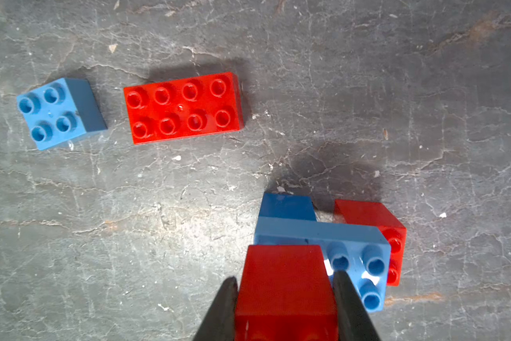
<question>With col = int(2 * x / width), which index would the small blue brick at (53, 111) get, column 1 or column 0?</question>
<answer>Column 0</answer>
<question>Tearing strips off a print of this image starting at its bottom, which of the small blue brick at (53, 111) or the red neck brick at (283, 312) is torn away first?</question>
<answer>The red neck brick</answer>
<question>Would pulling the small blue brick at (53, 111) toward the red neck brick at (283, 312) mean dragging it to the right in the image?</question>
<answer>Yes</answer>
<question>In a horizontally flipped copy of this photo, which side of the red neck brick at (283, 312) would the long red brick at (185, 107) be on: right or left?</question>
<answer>Right</answer>
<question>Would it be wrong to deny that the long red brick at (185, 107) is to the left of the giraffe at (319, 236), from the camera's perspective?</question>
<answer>Yes</answer>
